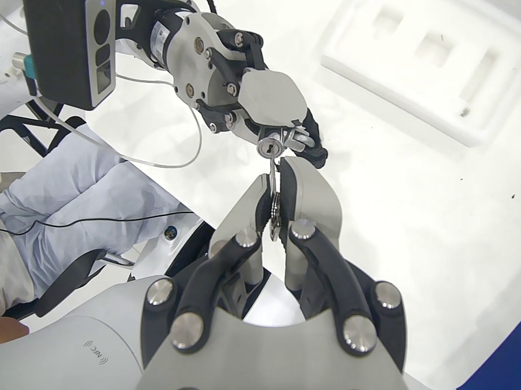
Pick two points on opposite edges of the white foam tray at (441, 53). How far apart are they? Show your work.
Physical span: about 31.3 cm
Edge pixels: (348, 2), (517, 96)
Span in the image = sqrt((517 - 348)^2 + (96 - 2)^2) = 193 px
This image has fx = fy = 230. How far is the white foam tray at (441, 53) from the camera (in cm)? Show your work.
Distance from the camera = focal length * physical span / span in the image = 230 * 31.3 / 193 = 37.3 cm
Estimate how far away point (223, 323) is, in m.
0.061
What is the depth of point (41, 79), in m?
0.123
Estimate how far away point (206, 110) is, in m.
0.193
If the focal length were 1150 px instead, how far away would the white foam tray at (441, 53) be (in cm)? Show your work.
Distance from the camera = focal length * physical span / span in the image = 1150 * 31.3 / 193 = 186.5 cm
